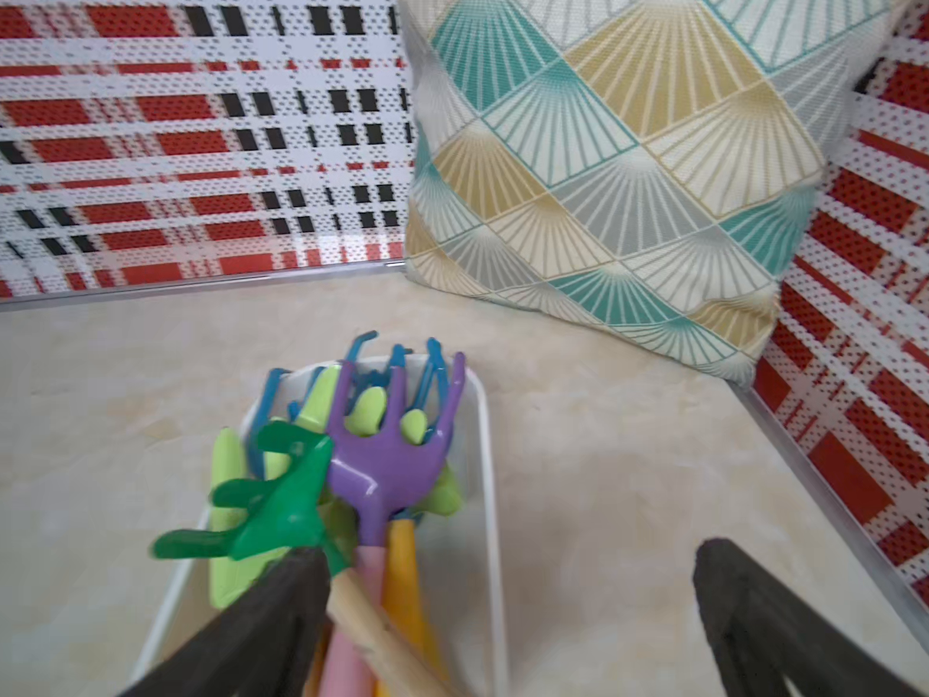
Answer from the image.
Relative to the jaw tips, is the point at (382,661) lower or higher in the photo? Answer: lower
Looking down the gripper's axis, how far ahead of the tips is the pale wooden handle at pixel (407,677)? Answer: 3.0 centimetres
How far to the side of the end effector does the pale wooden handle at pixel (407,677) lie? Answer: left 4.3 centimetres
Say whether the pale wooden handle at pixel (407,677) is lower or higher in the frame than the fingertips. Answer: lower
